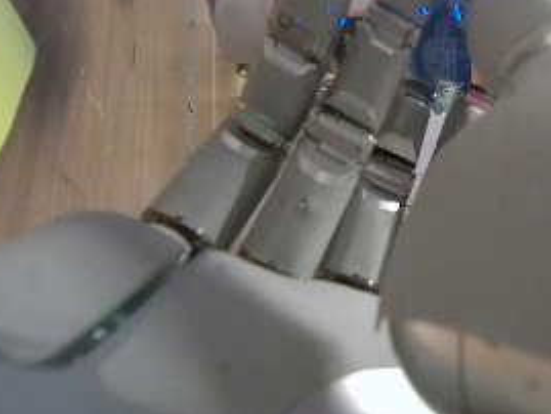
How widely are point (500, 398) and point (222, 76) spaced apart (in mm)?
722

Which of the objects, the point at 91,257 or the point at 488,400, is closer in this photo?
the point at 488,400

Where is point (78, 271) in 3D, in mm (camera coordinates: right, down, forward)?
(-25, 8, 76)

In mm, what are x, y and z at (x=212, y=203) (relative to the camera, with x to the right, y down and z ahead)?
(-11, -1, 102)

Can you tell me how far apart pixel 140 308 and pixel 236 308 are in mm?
12

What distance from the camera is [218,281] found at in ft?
0.250

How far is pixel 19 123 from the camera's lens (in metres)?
0.238

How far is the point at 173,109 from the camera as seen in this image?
0.461 meters

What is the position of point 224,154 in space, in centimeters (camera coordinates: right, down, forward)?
(-1.0, -1.1, 10.8)

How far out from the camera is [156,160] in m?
0.403

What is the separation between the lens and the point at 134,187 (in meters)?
0.354

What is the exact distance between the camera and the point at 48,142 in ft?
0.842

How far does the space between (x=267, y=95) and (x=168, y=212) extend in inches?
1.22

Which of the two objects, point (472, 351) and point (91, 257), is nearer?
point (472, 351)

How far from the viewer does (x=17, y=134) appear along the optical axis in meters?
0.236

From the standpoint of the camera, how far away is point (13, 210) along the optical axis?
22.8 centimetres

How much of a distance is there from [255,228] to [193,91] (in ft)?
1.529

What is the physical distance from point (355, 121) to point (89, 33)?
0.812 ft

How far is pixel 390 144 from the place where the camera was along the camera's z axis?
0.122 meters
